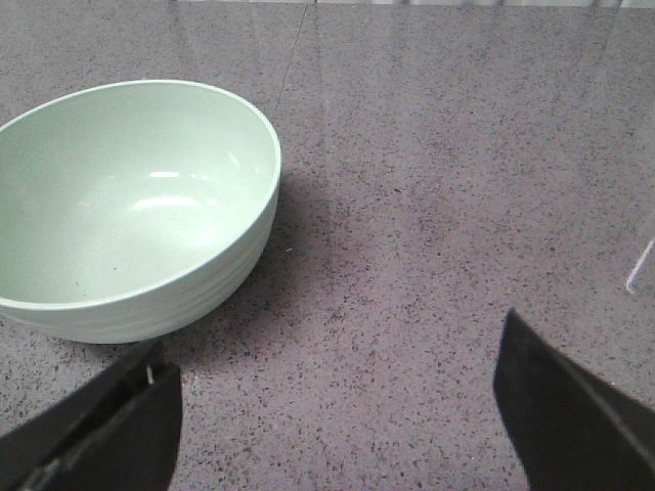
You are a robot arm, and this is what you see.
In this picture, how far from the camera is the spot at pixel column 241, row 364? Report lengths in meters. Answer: 0.317
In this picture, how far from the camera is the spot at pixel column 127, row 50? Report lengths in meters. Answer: 0.599
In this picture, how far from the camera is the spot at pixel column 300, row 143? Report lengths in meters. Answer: 0.468
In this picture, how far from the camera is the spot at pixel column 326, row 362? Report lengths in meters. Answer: 0.315
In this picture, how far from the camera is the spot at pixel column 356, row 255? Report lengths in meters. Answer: 0.374
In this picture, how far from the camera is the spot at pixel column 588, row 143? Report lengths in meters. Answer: 0.452
